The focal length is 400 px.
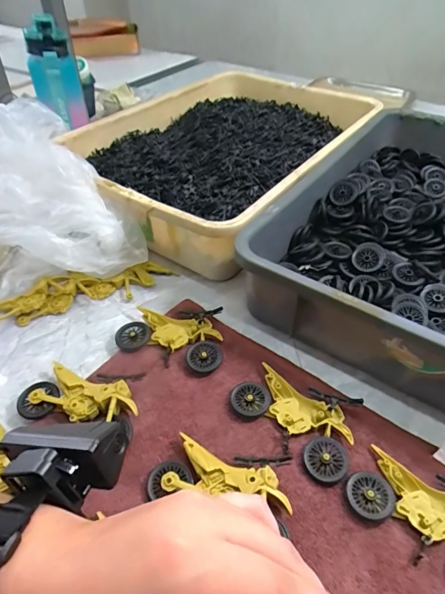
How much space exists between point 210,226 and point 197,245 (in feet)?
0.161

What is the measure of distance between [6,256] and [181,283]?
22.1 cm

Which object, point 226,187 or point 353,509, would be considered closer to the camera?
point 353,509

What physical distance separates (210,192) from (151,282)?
180mm

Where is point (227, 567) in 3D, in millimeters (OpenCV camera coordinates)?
(2, 100, 146)

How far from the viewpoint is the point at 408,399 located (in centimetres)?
39.0

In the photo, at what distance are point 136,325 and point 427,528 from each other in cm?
32.3

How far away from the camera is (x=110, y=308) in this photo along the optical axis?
0.482 meters

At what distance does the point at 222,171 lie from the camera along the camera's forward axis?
2.009ft

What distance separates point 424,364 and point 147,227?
36.3 cm

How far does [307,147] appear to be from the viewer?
2.191 ft

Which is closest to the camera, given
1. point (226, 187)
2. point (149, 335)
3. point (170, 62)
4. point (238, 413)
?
point (238, 413)

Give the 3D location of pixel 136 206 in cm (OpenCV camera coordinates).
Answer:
(-10.6, -11.2, 48.9)

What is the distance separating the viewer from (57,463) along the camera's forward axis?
21.2cm

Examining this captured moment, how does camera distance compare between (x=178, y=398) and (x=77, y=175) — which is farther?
(x=77, y=175)

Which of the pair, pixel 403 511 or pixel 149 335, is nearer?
pixel 403 511

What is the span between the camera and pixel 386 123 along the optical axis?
0.682 meters

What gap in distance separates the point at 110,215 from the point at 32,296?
133mm

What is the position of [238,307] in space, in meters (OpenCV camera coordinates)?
(0.020, 0.013, 0.490)

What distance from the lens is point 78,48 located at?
48.32 inches

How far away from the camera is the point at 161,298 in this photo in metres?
0.495

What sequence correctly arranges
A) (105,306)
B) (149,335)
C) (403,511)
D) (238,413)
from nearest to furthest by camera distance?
1. (403,511)
2. (238,413)
3. (149,335)
4. (105,306)

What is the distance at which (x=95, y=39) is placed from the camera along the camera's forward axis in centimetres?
125.6
